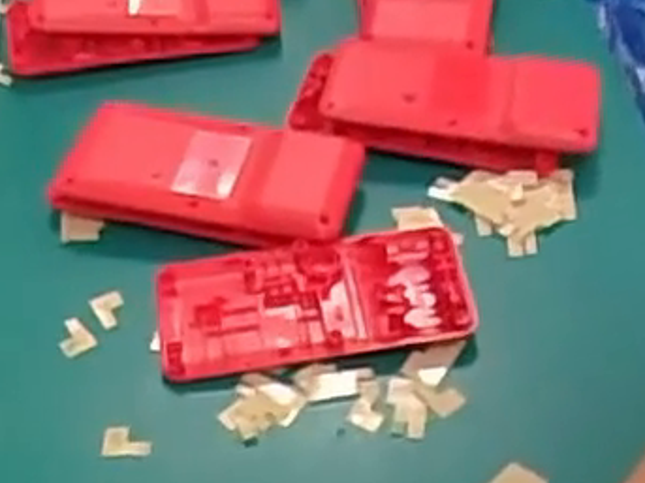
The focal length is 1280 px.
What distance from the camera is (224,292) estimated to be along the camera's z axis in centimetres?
51.0

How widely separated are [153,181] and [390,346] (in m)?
0.134

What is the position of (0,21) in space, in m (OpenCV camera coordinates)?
(-0.165, -0.112, 0.659)

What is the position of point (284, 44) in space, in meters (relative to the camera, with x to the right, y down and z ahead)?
(-0.019, -0.101, 0.660)

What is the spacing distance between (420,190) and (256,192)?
0.076 meters

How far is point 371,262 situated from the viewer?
0.519 metres

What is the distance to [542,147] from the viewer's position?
55.4 centimetres

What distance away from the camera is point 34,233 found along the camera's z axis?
0.552m

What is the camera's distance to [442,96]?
0.567m

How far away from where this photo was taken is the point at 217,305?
1.663 ft

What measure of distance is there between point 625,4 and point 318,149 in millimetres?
442

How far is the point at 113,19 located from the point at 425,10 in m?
0.151

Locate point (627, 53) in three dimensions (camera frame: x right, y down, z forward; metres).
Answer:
(0.213, -0.131, 0.906)

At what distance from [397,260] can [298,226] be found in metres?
0.043

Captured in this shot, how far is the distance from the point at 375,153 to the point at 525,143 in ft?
0.215

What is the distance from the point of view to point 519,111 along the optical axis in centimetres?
56.0

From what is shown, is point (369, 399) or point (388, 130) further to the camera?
point (388, 130)

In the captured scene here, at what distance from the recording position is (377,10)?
634mm

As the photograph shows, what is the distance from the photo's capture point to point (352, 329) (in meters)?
0.501
